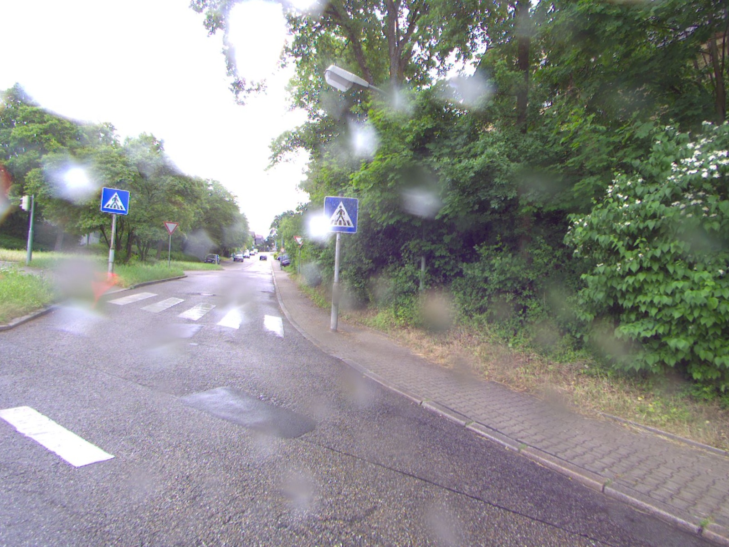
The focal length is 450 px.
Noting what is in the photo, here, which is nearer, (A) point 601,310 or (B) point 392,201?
(A) point 601,310

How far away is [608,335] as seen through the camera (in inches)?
260

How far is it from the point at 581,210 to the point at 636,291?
3.40 meters

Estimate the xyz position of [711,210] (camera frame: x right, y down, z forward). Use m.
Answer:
(4.08, -0.71, 5.09)

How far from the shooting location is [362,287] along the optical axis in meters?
13.4

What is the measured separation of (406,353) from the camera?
29.0 ft

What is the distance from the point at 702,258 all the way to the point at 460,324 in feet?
16.7

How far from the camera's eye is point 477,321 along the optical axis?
9211 millimetres

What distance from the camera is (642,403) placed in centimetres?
581

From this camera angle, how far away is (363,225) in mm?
11799

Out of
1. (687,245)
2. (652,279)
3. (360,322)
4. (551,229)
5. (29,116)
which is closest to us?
(687,245)

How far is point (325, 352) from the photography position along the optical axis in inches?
342

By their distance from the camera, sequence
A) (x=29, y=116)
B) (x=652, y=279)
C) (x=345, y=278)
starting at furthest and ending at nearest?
(x=29, y=116)
(x=345, y=278)
(x=652, y=279)

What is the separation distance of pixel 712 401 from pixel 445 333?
16.7 feet

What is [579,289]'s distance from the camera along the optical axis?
8049 mm

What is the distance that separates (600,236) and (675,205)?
1001mm

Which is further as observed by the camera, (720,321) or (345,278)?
(345,278)

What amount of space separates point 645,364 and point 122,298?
13.2 meters

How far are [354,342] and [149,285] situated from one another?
11.9m

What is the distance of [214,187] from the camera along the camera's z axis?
67269 mm

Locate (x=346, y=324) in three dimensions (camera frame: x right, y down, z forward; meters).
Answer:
(-0.49, 1.34, 12.26)

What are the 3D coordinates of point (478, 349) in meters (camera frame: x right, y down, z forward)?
(2.20, 1.40, 8.49)

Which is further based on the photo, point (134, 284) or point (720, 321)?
point (134, 284)
